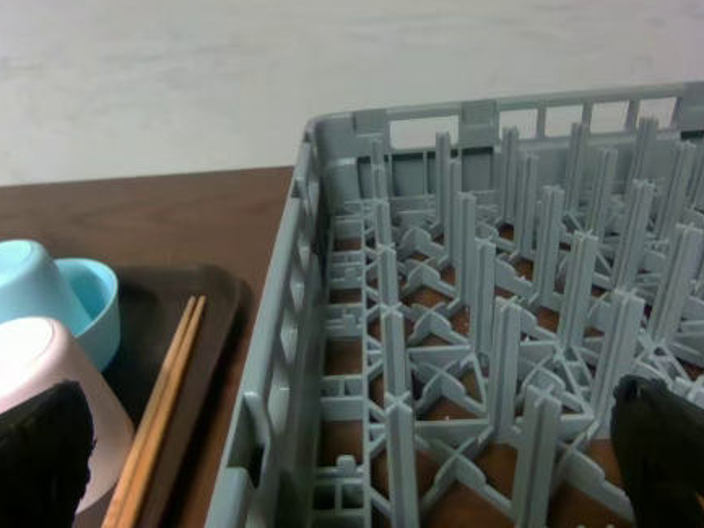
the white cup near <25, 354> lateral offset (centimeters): left 14.6
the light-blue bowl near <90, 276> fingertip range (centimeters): 33.2
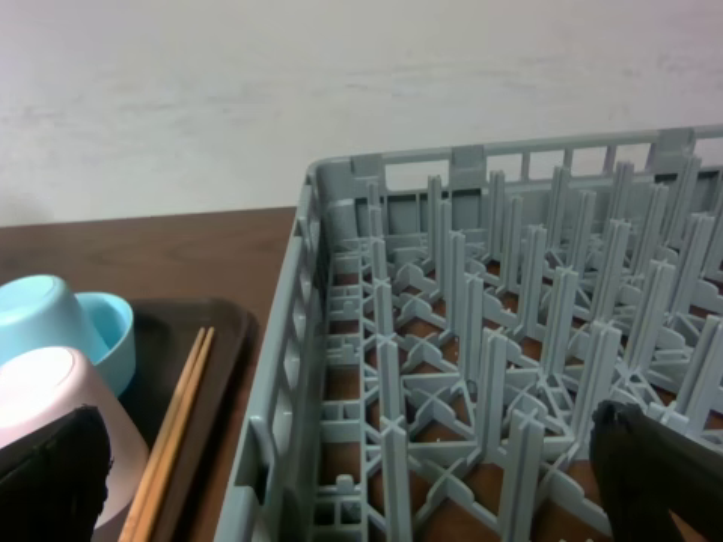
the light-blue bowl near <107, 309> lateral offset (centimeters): left 17.9
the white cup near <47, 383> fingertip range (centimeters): 20.9
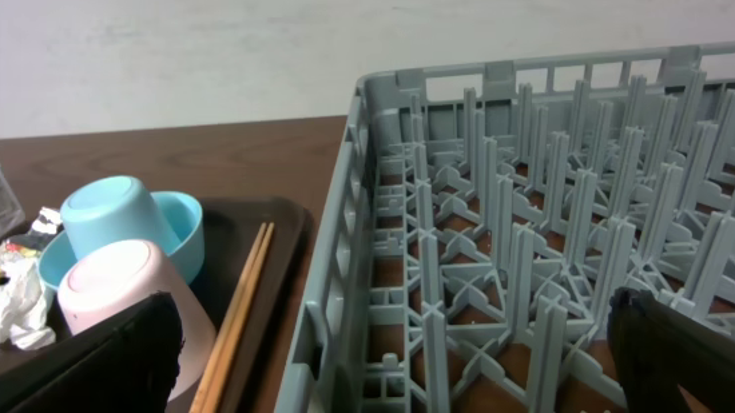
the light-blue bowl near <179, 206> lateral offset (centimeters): left 17.9
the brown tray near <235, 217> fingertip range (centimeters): 35.9
